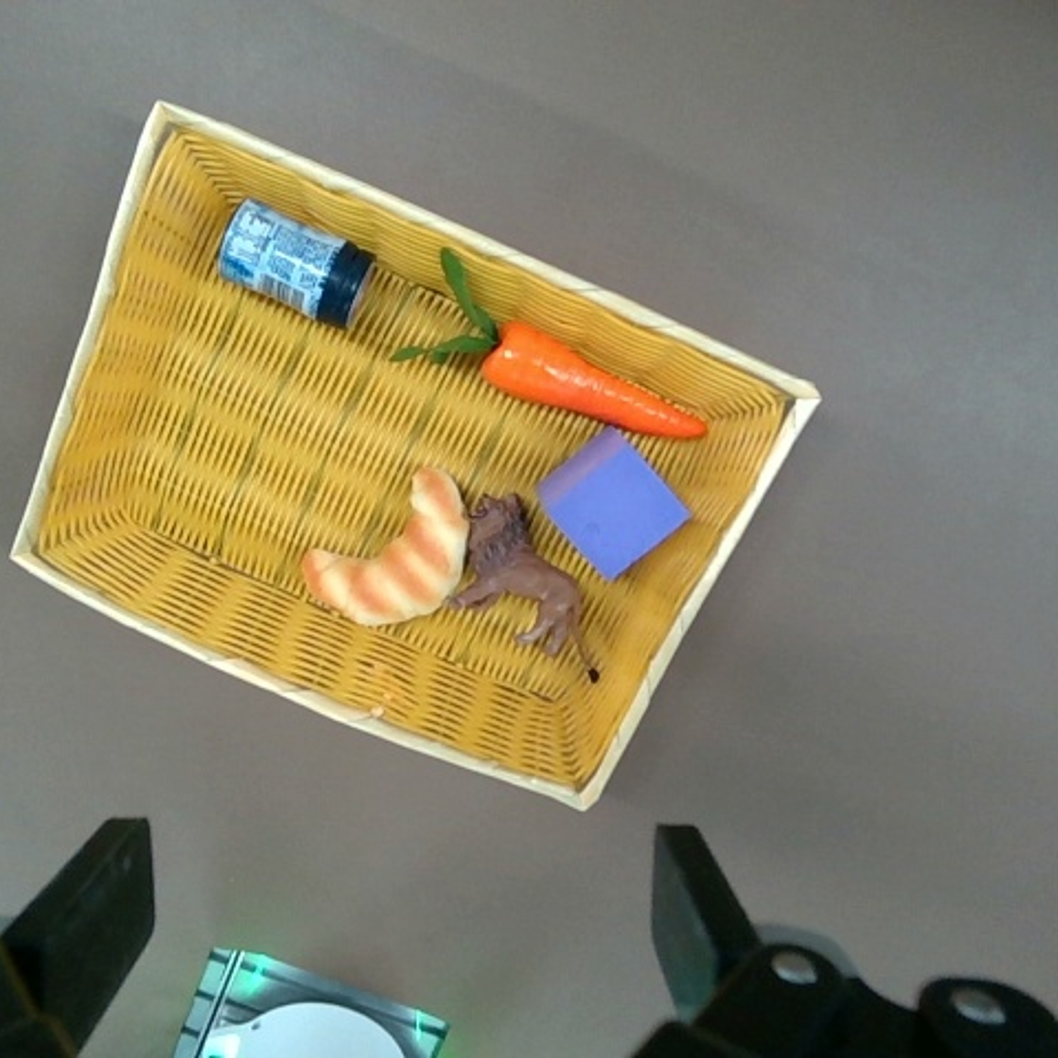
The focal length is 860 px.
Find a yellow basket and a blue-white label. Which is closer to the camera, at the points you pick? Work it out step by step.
Yellow basket: pixel (234, 435), depth ≈ 54.5 cm
Blue-white label: pixel (274, 254), depth ≈ 46.8 cm
Compare the depths: 46.8 < 54.5
Closer: blue-white label
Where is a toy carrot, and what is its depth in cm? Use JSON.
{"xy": [530, 364], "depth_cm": 49.4}
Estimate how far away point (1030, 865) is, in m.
0.61
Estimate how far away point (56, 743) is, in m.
0.61
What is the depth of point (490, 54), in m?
0.49
